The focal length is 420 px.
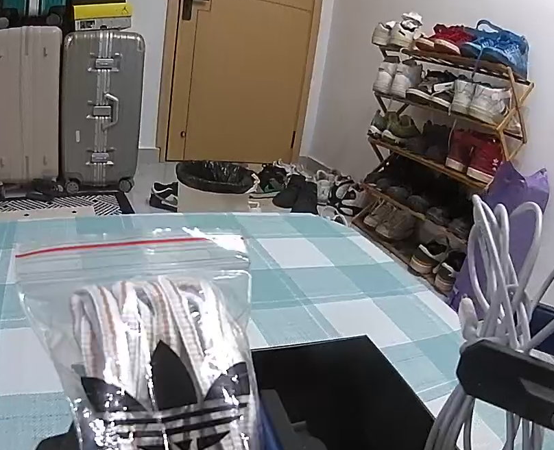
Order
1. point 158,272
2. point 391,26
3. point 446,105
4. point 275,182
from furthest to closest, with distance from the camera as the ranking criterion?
point 275,182 → point 391,26 → point 446,105 → point 158,272

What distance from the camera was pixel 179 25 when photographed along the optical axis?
6.825 feet

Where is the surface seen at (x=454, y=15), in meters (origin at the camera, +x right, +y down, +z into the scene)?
(0.841, -0.954, 1.615)

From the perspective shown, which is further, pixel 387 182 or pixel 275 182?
pixel 275 182

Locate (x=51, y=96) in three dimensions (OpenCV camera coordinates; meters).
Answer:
(-0.894, -0.573, 1.517)

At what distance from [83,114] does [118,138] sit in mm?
193

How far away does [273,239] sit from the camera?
550mm

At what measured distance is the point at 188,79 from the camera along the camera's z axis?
2.24m

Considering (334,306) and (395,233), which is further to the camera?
(395,233)

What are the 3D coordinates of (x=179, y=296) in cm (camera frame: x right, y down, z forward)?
(-2.8, 2.1, 12.0)

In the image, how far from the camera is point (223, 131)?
8.087 ft

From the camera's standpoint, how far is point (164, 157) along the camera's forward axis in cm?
236.6

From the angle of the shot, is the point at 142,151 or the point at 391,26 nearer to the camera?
the point at 391,26

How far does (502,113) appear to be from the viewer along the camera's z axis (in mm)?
1298

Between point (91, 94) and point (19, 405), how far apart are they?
5.353 ft

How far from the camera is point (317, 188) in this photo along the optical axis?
6.823ft

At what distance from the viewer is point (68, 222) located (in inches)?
18.92

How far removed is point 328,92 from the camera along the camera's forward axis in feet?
8.34

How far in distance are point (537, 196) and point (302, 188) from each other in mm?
1086

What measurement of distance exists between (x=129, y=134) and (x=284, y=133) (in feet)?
3.82

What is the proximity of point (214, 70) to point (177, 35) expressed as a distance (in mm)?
300

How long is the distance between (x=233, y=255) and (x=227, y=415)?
0.207ft

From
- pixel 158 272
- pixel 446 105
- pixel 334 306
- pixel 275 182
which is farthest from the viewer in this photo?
pixel 275 182
